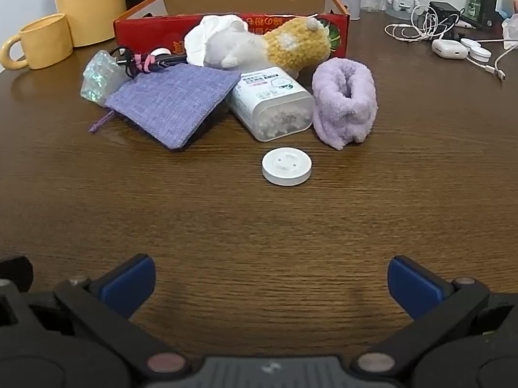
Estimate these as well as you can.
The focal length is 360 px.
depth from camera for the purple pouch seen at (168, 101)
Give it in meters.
The purple pouch seen at (168, 101) sits about 0.326 m away.
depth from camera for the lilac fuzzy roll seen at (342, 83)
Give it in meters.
The lilac fuzzy roll seen at (342, 83) sits about 0.319 m away.
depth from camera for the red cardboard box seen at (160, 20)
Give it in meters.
The red cardboard box seen at (160, 20) sits about 0.438 m away.
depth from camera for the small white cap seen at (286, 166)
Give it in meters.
The small white cap seen at (286, 166) sits about 0.288 m away.
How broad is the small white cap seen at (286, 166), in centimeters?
I'd estimate 4.0 cm.
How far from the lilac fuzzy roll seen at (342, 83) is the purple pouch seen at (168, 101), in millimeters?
It's about 164 mm.
